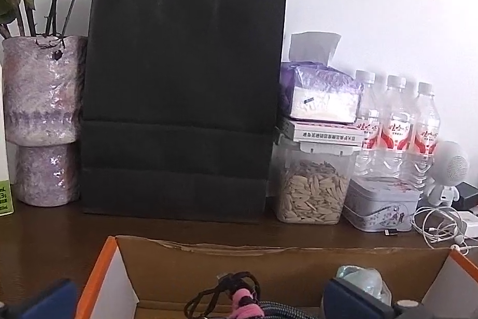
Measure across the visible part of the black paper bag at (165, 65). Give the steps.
Physical size: about 24.8 cm
Edges: (86, 59), (278, 75)
Size in pixels = sqrt((278 - 86)^2 + (75 - 59)^2) = 193 px
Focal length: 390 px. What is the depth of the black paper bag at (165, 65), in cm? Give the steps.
Distance = focal length * physical size / size in pixels = 390 * 24.8 / 193 = 50.1 cm
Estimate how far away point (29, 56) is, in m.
0.45
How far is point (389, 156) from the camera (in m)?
0.58
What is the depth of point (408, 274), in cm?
33.4
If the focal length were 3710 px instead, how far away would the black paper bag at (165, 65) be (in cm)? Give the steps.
Distance = focal length * physical size / size in pixels = 3710 * 24.8 / 193 = 476.7 cm
